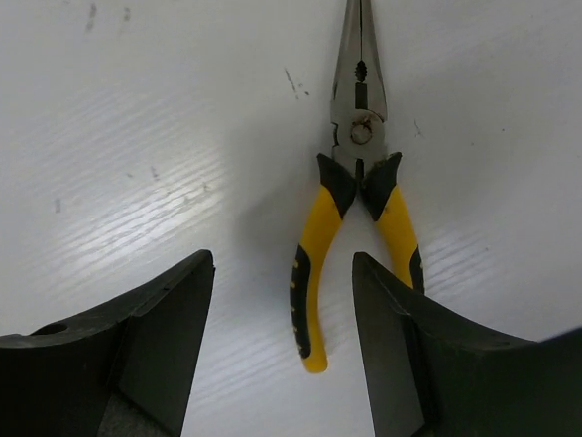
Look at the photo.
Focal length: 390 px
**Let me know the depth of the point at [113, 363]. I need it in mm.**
Looks like 71 millimetres.

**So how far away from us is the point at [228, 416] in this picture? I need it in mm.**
That's 194 millimetres.

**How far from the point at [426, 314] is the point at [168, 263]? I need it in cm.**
I get 13 centimetres.

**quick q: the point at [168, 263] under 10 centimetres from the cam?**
No.

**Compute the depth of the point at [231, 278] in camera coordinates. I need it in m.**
0.18 metres, roughly.

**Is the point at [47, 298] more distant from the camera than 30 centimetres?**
No.

